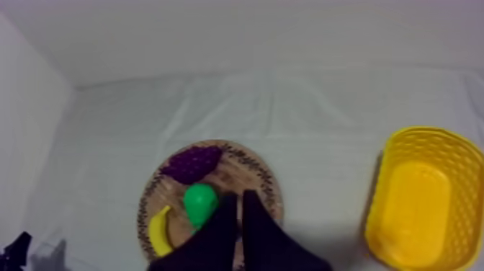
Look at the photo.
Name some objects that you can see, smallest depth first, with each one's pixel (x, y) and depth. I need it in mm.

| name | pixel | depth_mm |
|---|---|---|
| yellow plastic basket | [426, 213] | 399 |
| green toy pear | [200, 200] | 478 |
| yellow toy banana | [157, 226] | 503 |
| purple toy grapes | [187, 167] | 525 |
| round wooden plate | [239, 169] | 535 |

